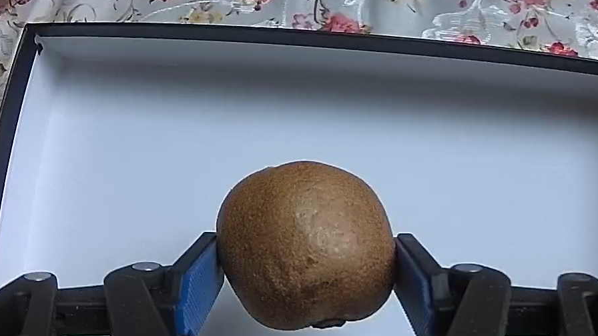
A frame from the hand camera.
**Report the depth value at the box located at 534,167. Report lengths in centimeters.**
Close to 22.3 centimeters.

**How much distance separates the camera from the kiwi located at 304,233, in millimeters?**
Its depth is about 122 millimeters.

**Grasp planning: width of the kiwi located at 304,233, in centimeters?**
That'd be about 4.7 centimeters.

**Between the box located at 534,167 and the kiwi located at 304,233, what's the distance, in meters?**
Around 0.148 meters.

